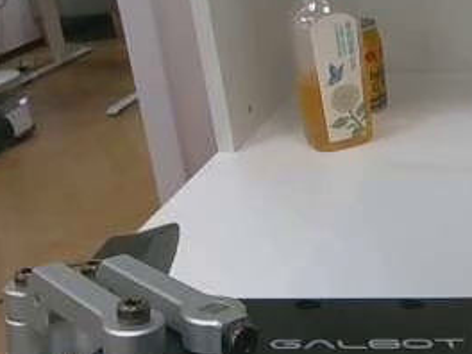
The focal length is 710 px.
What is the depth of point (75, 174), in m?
2.654
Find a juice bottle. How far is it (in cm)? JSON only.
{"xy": [324, 29], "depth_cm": 61.8}
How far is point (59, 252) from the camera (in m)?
2.090
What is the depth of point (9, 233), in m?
2.263
